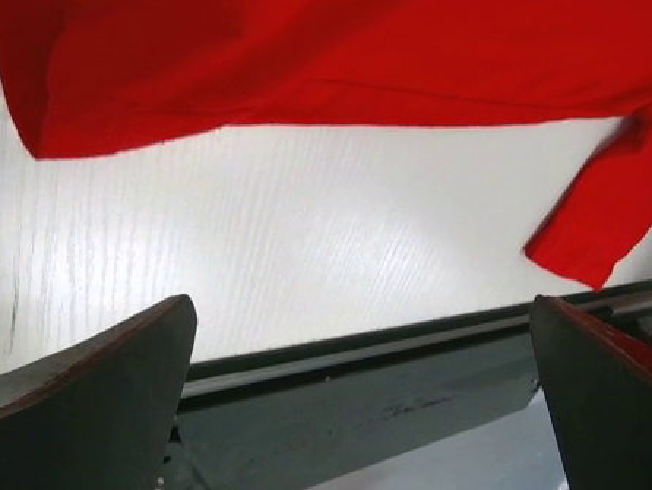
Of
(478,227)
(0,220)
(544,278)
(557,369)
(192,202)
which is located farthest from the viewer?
(544,278)

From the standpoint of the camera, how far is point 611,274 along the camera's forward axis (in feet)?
1.672

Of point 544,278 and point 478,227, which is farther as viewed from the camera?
point 544,278

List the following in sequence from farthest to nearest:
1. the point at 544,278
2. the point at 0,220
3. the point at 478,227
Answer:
the point at 544,278, the point at 478,227, the point at 0,220

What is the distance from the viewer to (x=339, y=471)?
1.545ft

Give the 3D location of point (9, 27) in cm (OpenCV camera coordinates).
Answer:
(-9.3, -6.4, 17.3)

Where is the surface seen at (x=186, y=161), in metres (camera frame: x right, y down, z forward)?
(-0.055, -0.033, 0.231)

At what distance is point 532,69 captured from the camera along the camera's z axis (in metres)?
0.295

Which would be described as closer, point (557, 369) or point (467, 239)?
point (557, 369)

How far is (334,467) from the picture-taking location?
1.510ft

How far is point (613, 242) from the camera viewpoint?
470 millimetres

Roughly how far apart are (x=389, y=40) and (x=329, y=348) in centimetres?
19.9

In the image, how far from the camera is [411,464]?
54.5 cm

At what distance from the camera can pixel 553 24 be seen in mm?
280

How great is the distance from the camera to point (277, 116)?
232mm

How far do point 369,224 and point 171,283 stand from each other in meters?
0.106

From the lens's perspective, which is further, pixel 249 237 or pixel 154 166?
pixel 249 237

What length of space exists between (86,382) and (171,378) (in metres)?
0.041

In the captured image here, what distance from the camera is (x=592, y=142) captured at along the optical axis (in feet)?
1.217

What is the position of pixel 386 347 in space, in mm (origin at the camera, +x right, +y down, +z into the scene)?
(43, 71, 399)

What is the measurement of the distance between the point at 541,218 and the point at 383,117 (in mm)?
192

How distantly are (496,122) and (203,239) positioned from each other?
16.5 cm

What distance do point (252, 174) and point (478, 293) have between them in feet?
0.756
